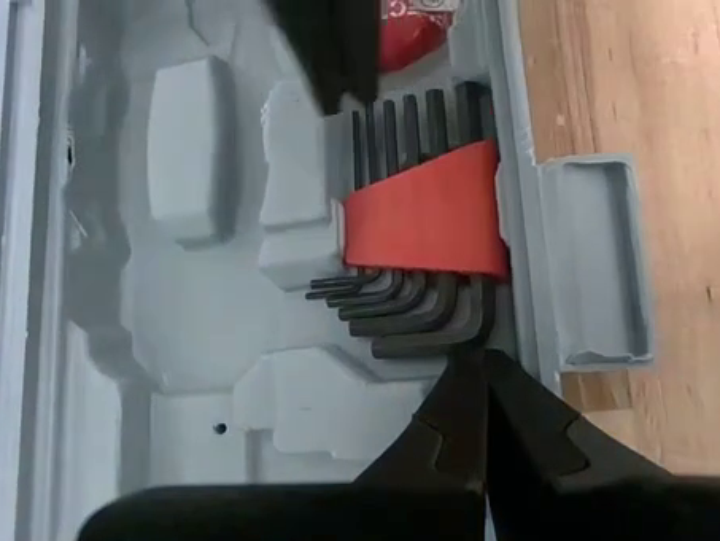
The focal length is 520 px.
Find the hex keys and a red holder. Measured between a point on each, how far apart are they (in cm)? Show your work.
Hex keys: pixel (391, 118), depth ≈ 11.5 cm
Red holder: pixel (414, 207), depth ≈ 10.6 cm
Gap across the image ≈ 2.2 cm
Depth gap = 11.5 - 10.6 = 0.9 cm
Total distance = sqrt(gap across the image^2 + depth gap^2) = sqrt(2.2^2 + 0.9^2) = 2.4 cm
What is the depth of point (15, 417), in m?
0.114
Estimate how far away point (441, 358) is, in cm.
11.0
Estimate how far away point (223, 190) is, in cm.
12.1
